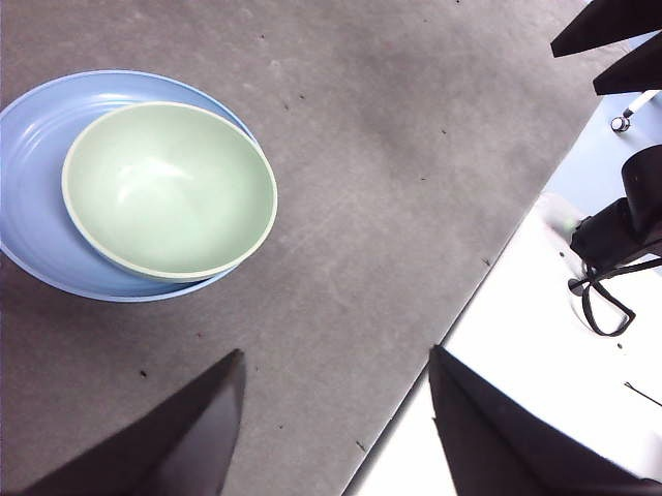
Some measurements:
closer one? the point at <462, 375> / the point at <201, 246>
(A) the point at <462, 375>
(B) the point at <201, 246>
A
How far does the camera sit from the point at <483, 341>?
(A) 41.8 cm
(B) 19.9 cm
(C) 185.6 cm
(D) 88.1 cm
A
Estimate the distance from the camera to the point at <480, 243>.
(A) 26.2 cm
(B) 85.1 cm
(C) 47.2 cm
C
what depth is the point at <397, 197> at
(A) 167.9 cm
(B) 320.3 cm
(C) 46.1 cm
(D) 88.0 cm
C
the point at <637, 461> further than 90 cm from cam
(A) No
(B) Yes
A
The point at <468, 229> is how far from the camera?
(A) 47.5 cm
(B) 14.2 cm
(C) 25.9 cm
A
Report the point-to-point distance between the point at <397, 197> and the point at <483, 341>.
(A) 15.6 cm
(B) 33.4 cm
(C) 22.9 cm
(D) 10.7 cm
A
